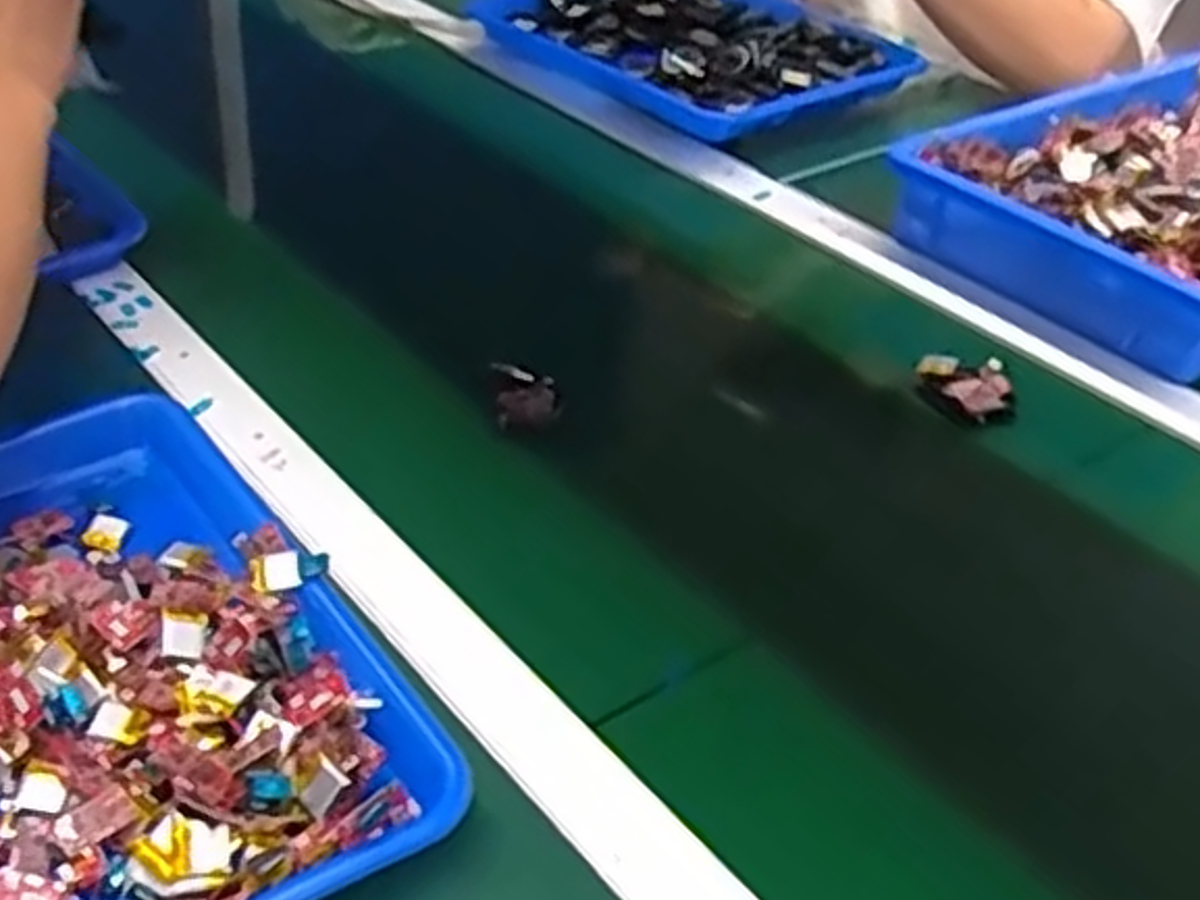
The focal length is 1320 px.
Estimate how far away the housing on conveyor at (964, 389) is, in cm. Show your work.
Edges: (917, 388), (1014, 388)
Real size ≈ 5.5 cm
Size in the image = 1014 - 917 = 97 px
Depth = focal length · real size / size in the image = 1320 · 5.5 / 97 = 74.8 cm
